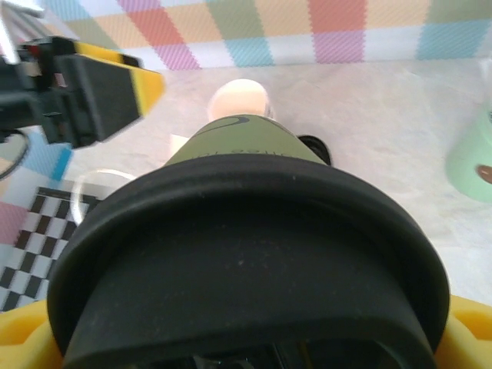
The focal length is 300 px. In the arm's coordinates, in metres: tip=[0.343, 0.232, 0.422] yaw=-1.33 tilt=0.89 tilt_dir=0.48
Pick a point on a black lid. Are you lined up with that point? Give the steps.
Black lid: pixel (246, 262)
Going straight down, the gripper lands at: (247, 299)
Gap right in the image ≈ 0.014 m
Gap up in the image ≈ 0.005 m
Image right, in the arm's axes = (cos(yaw), sin(yaw)) = (cos(-1.33), sin(-1.33)) = (0.238, -0.971)
Image up, in the arm's axes = (-sin(yaw), cos(yaw)) = (0.971, 0.238)
Move = gap right * image right + gap up * image up = 0.014 * (0.238, -0.971) + 0.005 * (0.971, 0.238) = (0.008, -0.012) m
Target = tip + move = (0.343, 0.232) + (0.008, -0.012) = (0.351, 0.220) m
Length of the move = sqrt(0.008^2 + (-0.012)^2) = 0.014 m
Lined up (within 0.02 m)? 0.014 < 0.02, so yes
